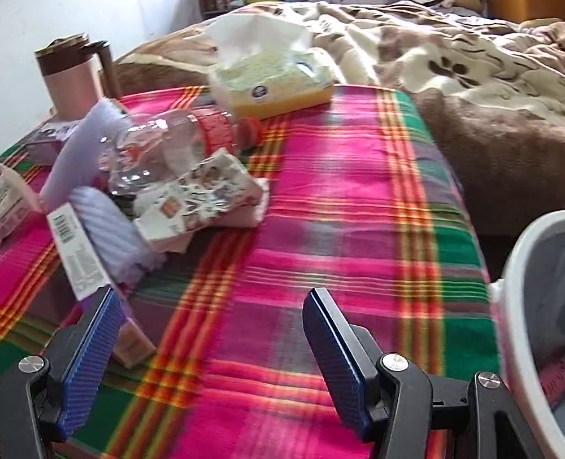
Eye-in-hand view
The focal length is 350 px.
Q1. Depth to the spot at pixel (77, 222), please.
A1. ~8.2 in.

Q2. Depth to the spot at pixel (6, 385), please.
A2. ~2.2 in.

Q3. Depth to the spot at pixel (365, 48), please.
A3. ~29.8 in.

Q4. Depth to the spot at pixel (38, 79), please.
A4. ~42.9 in.

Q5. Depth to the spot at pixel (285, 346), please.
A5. ~7.0 in.

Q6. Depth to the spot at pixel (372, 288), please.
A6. ~8.0 in.

